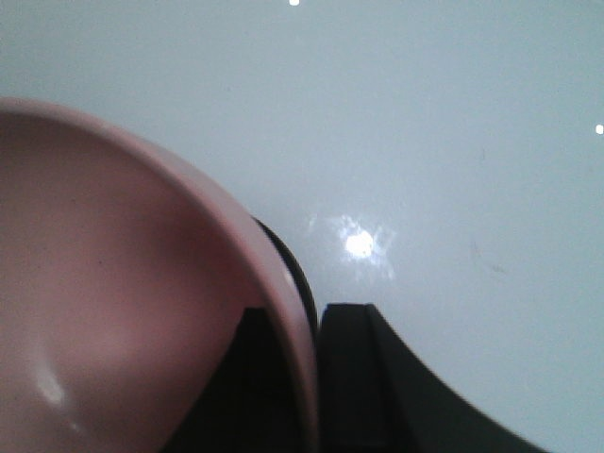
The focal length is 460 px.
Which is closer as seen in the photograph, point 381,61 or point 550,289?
point 550,289

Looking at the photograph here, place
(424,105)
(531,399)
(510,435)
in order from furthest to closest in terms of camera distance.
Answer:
(424,105) → (531,399) → (510,435)

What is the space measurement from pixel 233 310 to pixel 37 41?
0.417 meters

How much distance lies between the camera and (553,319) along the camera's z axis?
12.45 inches

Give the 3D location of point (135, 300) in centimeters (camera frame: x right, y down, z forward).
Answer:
(-5.6, 2.9, 16.0)

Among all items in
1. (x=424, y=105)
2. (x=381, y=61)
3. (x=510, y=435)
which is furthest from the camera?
(x=381, y=61)

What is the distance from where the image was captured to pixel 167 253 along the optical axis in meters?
0.156

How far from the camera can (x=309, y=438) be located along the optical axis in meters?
0.080

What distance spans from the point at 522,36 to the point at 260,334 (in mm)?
483

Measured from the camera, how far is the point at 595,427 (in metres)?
0.282

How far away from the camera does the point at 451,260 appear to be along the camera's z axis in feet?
1.105

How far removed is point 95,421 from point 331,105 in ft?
1.053

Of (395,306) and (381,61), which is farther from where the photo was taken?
(381,61)

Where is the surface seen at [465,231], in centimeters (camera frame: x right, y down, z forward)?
(12.5, 1.2, 35.0)

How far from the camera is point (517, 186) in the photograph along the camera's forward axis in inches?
14.70

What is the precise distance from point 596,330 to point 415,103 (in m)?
0.227

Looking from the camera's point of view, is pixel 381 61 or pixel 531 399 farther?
pixel 381 61

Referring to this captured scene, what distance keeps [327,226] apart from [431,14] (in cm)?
28.3

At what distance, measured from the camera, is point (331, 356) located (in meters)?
0.097

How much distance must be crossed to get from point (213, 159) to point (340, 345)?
0.299m

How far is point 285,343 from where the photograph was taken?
102 millimetres

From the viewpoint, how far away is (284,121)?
0.404 metres

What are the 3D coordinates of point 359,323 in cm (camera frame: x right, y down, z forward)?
(1.4, 2.5, 10.9)
